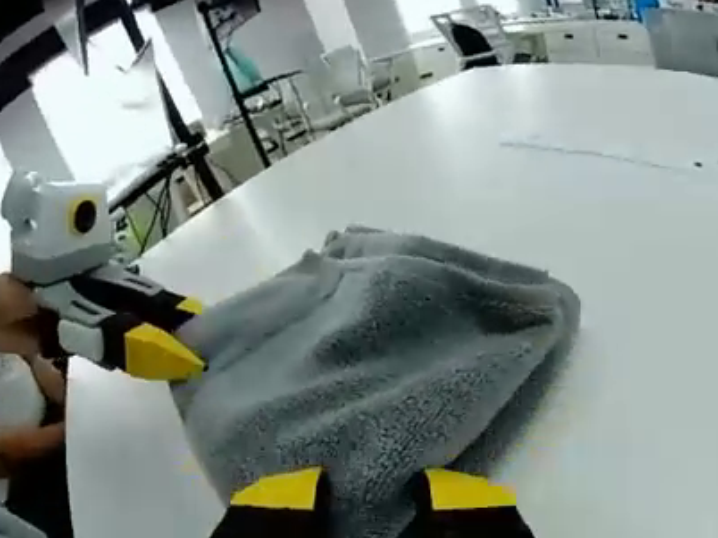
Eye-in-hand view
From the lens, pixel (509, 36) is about 238 centimetres away.
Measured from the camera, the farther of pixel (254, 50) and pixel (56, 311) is pixel (254, 50).
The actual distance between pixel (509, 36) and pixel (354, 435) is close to 318 centimetres.
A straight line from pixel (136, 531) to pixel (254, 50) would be 503 centimetres long.
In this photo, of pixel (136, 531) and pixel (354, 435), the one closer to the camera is pixel (354, 435).
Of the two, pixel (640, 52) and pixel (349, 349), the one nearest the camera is pixel (349, 349).
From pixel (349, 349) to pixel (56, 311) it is 19 centimetres.
